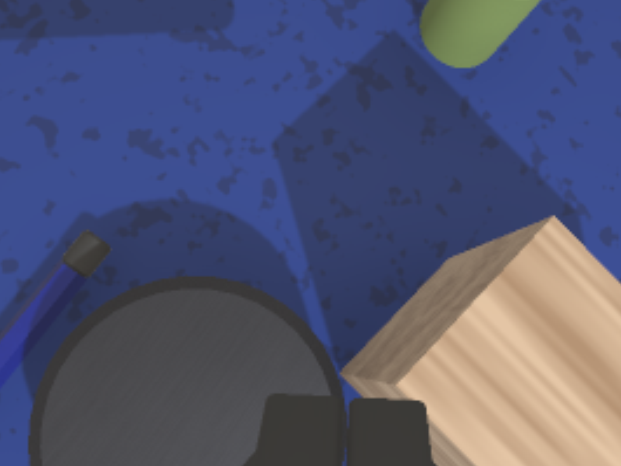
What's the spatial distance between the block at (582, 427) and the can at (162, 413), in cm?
Roughly 10.6 centimetres

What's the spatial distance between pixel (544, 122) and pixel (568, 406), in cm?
Roughly 12.9 centimetres

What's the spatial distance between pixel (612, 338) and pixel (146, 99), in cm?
Roughly 16.2 centimetres

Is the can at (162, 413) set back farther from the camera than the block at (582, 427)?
Yes

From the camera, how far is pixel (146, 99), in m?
Roughly 0.248 metres

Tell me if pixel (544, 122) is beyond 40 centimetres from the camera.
No

